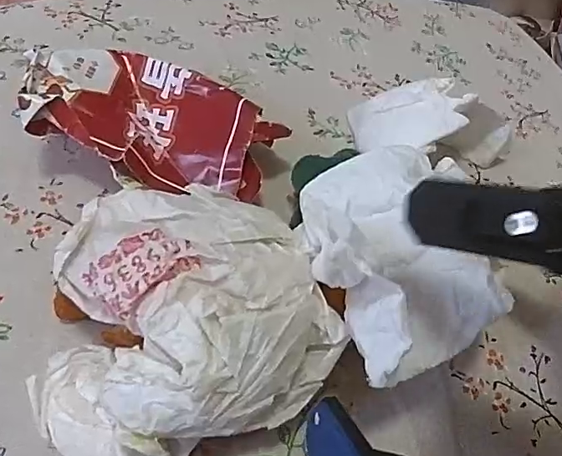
Let me know the depth of the spot at (175, 452). (in mm) Just the number.
149

Estimate the camera's range to the spot at (411, 193). (in mm) Just the number.
149

Hey, which is nearer the camera, the spot at (218, 364) or the spot at (373, 428)?
spot at (218, 364)

What distance is the spot at (518, 70) from the camera at? (in mm) Just the number.
382

In this picture, how far from the camera is the spot at (545, 287)? (in mm) Just the number.
239

